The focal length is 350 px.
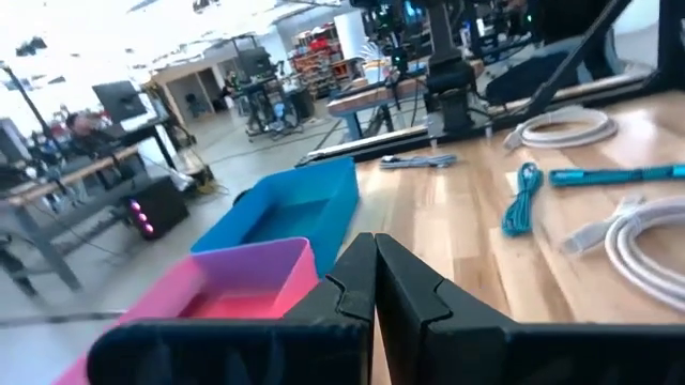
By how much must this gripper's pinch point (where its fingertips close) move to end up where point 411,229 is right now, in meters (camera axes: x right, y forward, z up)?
(0.079, 0.352, -0.026)

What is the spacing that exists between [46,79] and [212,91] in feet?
6.455

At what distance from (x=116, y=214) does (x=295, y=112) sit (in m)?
2.785

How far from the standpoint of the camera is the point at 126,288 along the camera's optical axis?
2.558 meters

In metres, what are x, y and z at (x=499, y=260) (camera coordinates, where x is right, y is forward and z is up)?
(0.159, 0.354, -0.067)

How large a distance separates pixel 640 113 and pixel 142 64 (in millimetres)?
5334

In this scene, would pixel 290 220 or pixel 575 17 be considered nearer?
pixel 290 220

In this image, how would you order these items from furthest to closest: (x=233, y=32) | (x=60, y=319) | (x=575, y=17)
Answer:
(x=233, y=32), (x=60, y=319), (x=575, y=17)

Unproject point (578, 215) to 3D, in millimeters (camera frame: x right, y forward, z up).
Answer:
(258, 378, -22)

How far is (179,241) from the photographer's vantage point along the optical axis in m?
3.077

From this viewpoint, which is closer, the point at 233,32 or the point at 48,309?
the point at 48,309

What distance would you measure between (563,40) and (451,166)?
58.44 inches

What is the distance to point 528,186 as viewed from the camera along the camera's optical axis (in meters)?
0.445

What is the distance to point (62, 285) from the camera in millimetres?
2952

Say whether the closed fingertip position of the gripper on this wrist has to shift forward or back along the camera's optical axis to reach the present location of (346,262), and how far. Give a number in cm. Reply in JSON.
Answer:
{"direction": "back", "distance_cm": 2.7}

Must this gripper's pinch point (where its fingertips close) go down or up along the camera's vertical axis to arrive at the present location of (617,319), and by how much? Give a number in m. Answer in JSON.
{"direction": "down", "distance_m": 0.074}

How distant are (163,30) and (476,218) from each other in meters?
5.396

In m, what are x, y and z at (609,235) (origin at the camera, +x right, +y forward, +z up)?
(0.244, 0.316, -0.037)

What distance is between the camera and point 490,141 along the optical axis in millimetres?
654

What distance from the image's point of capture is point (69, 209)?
3.003 m

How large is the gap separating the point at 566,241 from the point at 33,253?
155.89 inches

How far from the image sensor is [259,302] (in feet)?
1.355

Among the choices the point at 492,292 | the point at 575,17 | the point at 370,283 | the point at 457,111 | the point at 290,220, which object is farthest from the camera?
the point at 575,17

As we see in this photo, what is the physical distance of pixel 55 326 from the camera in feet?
7.725

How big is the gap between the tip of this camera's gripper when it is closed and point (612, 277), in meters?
0.288

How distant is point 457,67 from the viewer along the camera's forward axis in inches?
25.76
